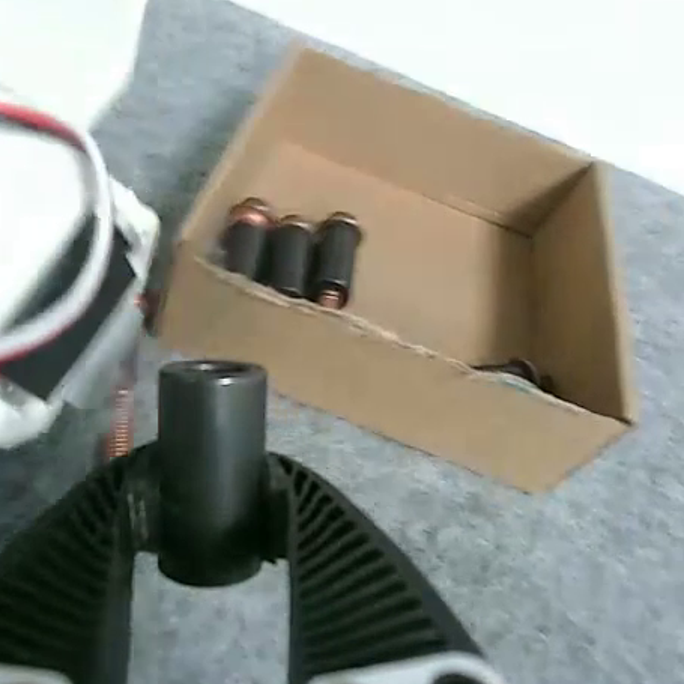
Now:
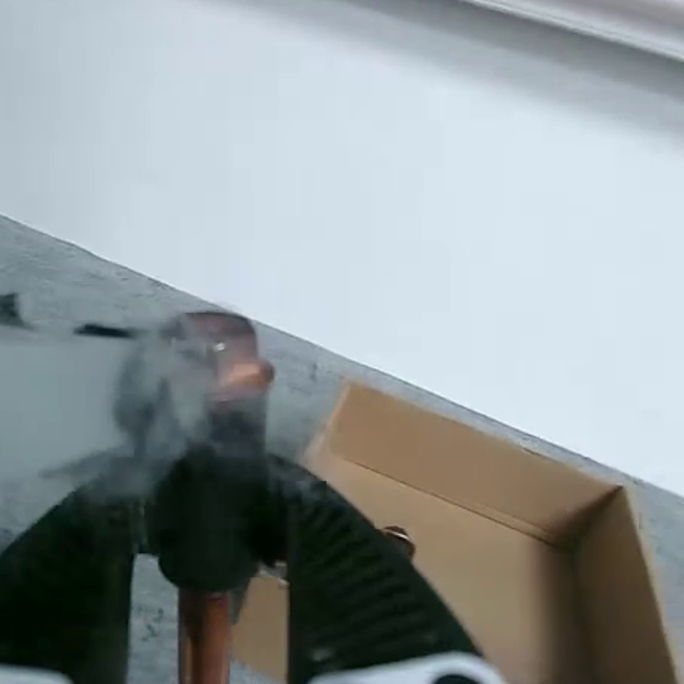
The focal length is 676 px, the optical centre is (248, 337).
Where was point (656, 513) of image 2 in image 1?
[621, 196]
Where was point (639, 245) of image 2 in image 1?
out of view
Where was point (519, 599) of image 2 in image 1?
[468, 283]
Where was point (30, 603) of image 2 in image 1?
on the gripper
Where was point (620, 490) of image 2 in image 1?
[590, 168]
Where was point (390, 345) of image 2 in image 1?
[351, 12]
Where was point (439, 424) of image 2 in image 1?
[399, 99]
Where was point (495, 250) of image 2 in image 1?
out of view
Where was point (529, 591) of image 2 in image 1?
[479, 276]
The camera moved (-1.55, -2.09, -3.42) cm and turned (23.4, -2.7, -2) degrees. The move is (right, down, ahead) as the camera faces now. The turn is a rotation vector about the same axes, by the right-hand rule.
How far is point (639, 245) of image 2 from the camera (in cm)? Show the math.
Match in image 1: out of view, so can't triangulate
Depth by eye ≈ 40.8 cm
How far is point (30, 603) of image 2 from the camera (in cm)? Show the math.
Match in image 1: it moves with the camera, so can't triangulate
Depth by eye ≈ 8.2 cm
